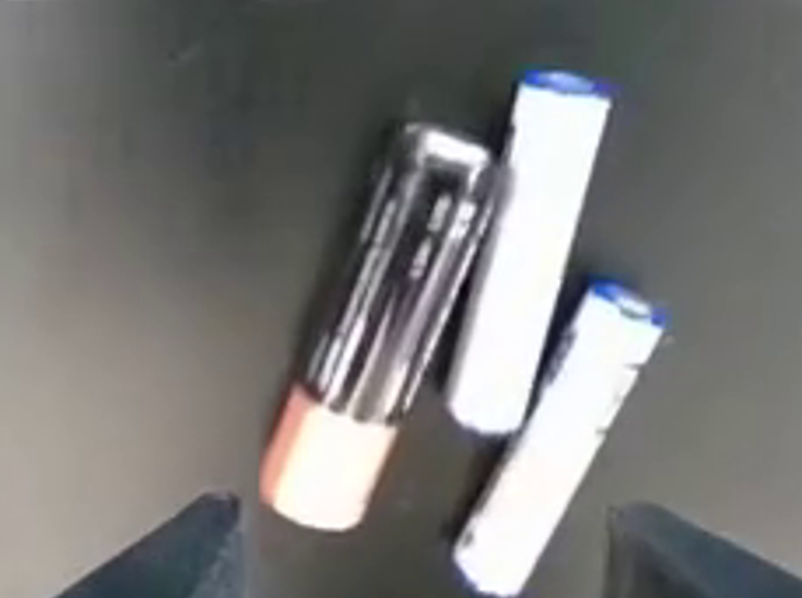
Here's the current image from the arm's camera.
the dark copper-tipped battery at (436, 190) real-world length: 51 mm
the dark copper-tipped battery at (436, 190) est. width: 14 mm
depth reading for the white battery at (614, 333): 135 mm
